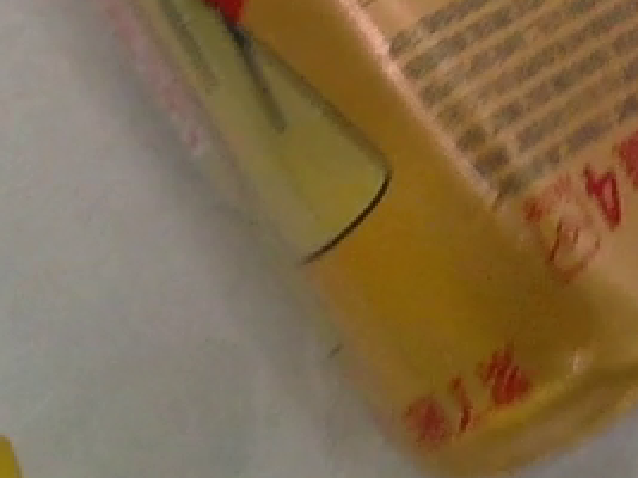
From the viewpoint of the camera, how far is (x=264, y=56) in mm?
102

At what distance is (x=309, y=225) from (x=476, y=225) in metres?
0.019

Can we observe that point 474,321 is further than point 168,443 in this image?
No

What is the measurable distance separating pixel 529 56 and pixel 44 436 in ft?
0.301

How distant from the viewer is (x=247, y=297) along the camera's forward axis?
15.4cm

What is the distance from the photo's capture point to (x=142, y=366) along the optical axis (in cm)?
15.0

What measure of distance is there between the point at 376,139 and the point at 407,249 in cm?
1.2

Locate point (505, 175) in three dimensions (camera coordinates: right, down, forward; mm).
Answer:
(20, -7, 97)

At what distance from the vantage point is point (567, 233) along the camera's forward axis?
97 mm

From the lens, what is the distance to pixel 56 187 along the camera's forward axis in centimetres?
15.2

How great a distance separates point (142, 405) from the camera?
149 millimetres

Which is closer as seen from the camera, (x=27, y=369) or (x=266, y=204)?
(x=266, y=204)

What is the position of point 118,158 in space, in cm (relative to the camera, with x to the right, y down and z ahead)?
(-3.2, -1.3, 15.4)

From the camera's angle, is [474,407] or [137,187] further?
[137,187]

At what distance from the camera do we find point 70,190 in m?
0.153

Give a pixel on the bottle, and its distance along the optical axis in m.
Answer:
(407, 32), 0.097 m

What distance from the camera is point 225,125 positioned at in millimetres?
108

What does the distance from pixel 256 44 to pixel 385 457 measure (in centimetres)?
7.7
